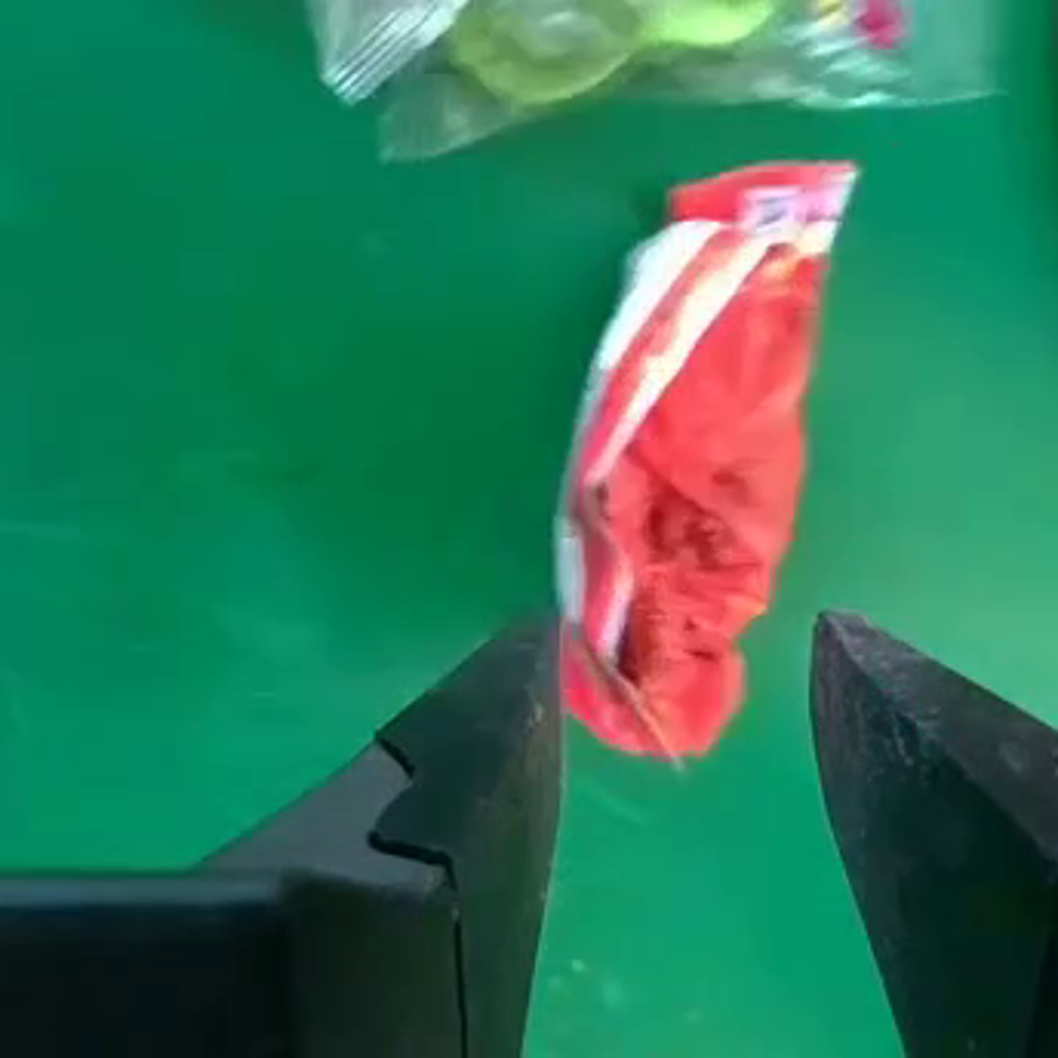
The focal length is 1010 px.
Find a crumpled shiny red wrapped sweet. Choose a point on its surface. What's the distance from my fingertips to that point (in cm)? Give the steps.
Where the fingertips would meet: pixel (715, 671), depth: about 10.9 cm
Crumpled shiny red wrapped sweet: pixel (696, 490), depth: about 12.6 cm
Ahead = object depth - fingertip depth = 12.6 - 10.9 = 1.7 cm
Right of the fingertips: about -0.1 cm
Down from the fingertips: about -2.0 cm
Straight-line distance = sqrt(ahead^2 + right^2 + down^2) = sqrt(1.7^2 + (-0.1)^2 + (-2.0)^2) = 2.6 cm
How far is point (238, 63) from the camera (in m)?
0.126
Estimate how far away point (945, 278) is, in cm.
15.0
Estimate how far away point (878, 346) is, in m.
0.150
